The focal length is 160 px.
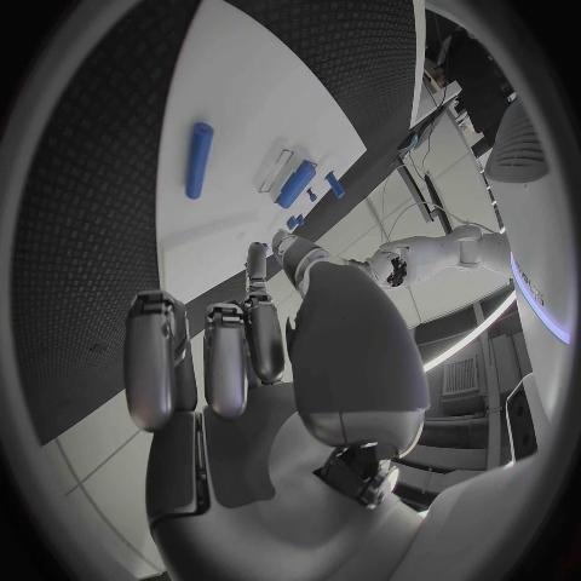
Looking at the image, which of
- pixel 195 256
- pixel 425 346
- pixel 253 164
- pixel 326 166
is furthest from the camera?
pixel 425 346

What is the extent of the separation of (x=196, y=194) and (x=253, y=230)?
0.580 ft

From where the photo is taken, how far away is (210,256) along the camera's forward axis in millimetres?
244

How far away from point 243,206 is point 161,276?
0.446ft

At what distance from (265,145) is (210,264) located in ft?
0.62

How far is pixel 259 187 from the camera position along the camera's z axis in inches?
7.01

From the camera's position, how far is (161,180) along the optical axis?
9.1 cm

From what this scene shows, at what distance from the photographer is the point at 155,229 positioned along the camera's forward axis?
125mm

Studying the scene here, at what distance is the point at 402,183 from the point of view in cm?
115.9

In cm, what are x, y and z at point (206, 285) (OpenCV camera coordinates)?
(-17.4, -0.6, 32.6)

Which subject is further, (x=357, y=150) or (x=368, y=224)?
(x=368, y=224)

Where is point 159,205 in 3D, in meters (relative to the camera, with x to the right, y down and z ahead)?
(-0.107, -0.056, 0.105)

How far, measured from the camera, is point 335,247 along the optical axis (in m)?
1.65

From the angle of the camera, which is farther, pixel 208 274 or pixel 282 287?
pixel 282 287

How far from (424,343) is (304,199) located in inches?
158.46

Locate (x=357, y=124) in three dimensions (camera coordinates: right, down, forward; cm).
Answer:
(11.5, -21.5, 19.9)

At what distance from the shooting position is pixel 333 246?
1.65m

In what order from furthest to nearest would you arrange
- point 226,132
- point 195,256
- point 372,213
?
1. point 372,213
2. point 195,256
3. point 226,132

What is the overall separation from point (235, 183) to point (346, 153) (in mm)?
229

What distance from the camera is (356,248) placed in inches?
61.37

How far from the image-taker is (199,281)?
0.940ft

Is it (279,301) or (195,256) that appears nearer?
(195,256)

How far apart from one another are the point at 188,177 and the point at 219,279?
27.8 cm
